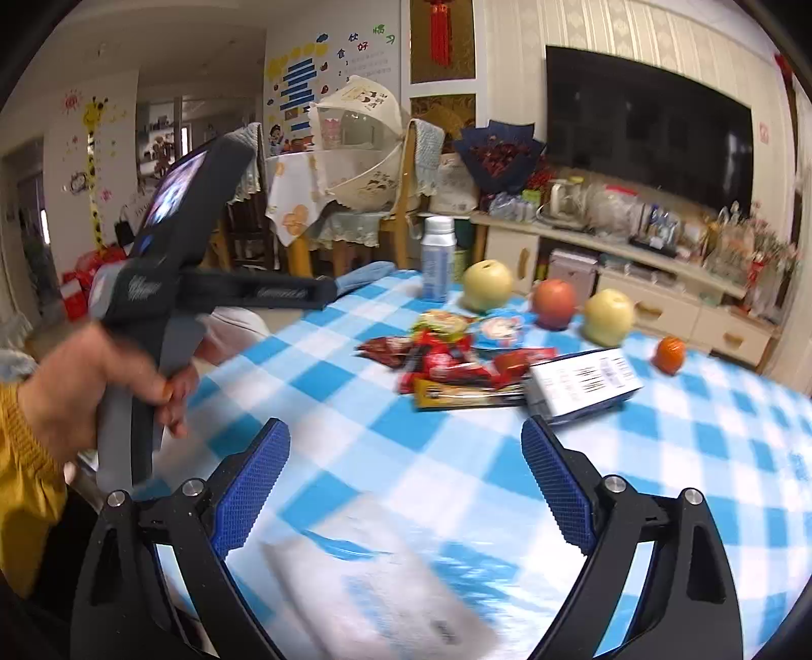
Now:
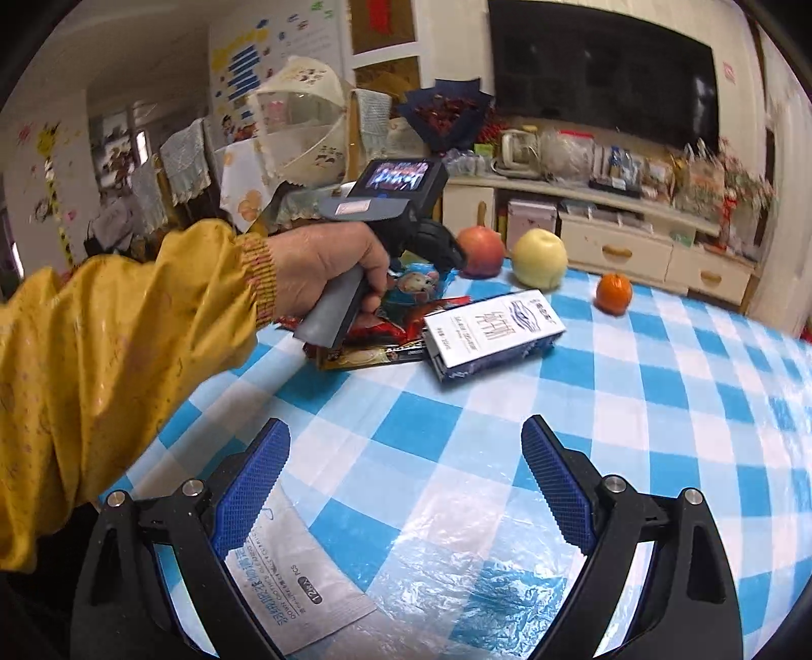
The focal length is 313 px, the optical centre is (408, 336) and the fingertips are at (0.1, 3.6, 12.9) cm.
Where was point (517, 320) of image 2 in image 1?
[605, 376]
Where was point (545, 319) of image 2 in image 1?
[626, 376]
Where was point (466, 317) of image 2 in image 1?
[567, 370]
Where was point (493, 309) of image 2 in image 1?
[587, 364]
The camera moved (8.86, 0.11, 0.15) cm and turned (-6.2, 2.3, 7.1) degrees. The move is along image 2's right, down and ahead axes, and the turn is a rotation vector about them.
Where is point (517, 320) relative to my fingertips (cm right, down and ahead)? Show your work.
Match in image 1: (605, 376)
Lens distortion: too large to triangulate
Depth ≈ 27.4 cm
Right of the camera ≈ 9.9 cm
Down from the camera ≈ -1.5 cm
From the fingertips = (right, down, depth) - fingertips = (9.9, -1.5, 27.4) - (0.1, 3.6, 12.9) = (9.8, -5.1, 14.5) cm
Would closing now pinch that exact spot? no
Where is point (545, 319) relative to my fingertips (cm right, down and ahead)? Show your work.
Match in image 1: (626, 376)
Lens distortion: too large to triangulate
Depth ≈ 27.8 cm
Right of the camera ≈ 13.1 cm
Down from the camera ≈ -1.6 cm
From the fingertips = (right, down, depth) - fingertips = (13.1, -1.6, 27.8) - (0.1, 3.6, 12.9) = (13.0, -5.2, 14.9) cm
Would closing now pinch that exact spot? no
